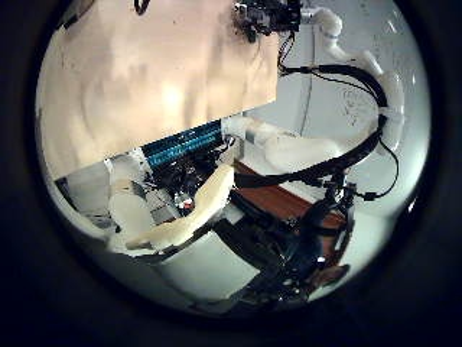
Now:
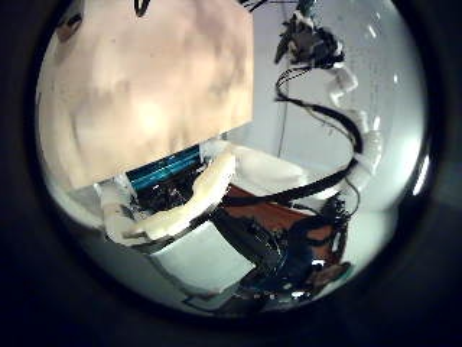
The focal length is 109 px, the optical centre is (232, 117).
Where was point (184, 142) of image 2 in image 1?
[205, 116]
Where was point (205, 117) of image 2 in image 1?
[228, 91]
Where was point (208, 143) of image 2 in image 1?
[230, 120]
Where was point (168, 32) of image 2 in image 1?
[187, 0]
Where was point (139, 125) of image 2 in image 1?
[156, 94]
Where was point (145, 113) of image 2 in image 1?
[163, 82]
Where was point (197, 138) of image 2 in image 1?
[217, 115]
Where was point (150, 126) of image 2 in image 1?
[169, 96]
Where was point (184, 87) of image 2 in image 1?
[206, 56]
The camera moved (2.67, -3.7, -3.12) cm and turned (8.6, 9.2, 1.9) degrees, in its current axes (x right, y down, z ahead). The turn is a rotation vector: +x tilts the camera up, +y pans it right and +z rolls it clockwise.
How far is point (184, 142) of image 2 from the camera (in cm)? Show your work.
In image 1: (205, 116)
Lens distortion: small
With the camera's turn undone = (205, 116) rotated by (-8.6, -9.2, -1.9) degrees = (185, 134)
Parallax in y = 134 - 142 = -8 px, too small to triangulate
Estimated depth: about 37.0 cm
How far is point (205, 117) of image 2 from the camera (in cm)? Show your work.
In image 1: (228, 91)
Lens distortion: small
With the camera's turn undone = (228, 91) rotated by (-8.6, -9.2, -1.9) degrees = (210, 108)
Parallax in y = 108 - 117 = -9 px, too small to triangulate
Estimated depth: about 44.3 cm
